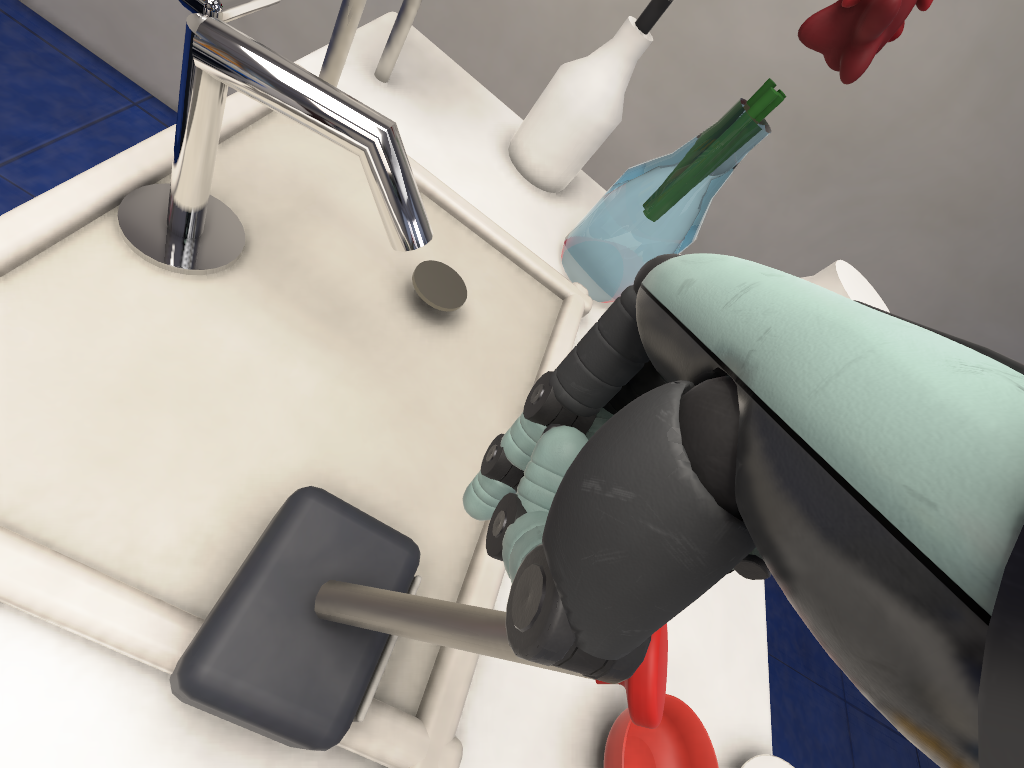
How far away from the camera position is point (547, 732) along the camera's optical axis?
42.8 cm

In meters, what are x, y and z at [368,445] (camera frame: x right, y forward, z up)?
(-0.121, 0.438, -0.052)

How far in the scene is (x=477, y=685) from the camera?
415 millimetres

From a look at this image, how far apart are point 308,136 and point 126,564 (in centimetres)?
45.8

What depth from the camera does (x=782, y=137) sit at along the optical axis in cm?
118.3

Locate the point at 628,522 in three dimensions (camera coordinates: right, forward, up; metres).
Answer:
(0.017, 0.077, -0.021)

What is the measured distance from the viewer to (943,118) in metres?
1.08

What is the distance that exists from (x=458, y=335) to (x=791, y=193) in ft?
3.61

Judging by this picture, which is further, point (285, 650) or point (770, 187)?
point (770, 187)

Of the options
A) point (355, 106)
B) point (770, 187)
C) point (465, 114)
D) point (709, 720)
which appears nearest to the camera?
point (355, 106)

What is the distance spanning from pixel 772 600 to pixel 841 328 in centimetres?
237.9

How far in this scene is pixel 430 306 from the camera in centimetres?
55.0

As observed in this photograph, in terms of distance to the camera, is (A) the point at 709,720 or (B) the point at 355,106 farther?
(A) the point at 709,720

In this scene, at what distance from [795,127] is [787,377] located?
1.38m

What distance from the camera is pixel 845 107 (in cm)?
111.1

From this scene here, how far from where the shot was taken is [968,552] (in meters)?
0.04

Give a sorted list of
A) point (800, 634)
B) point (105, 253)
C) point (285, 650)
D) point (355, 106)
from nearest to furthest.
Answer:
point (285, 650), point (355, 106), point (105, 253), point (800, 634)

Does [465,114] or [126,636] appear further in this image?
[465,114]

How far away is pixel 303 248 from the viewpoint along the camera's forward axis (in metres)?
0.50

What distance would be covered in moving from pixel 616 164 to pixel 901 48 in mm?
593

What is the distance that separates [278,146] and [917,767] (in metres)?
2.98

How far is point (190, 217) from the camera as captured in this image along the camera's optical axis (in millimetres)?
410

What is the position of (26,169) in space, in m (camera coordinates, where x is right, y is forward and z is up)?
(-1.184, 1.267, 0.523)
